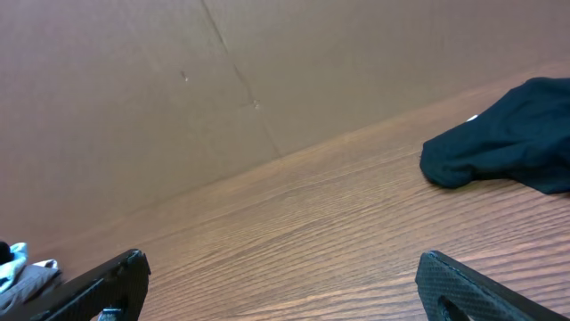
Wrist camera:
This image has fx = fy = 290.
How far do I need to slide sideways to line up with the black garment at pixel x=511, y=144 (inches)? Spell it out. Eleven inches to the right
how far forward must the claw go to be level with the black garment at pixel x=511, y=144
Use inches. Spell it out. Ten inches
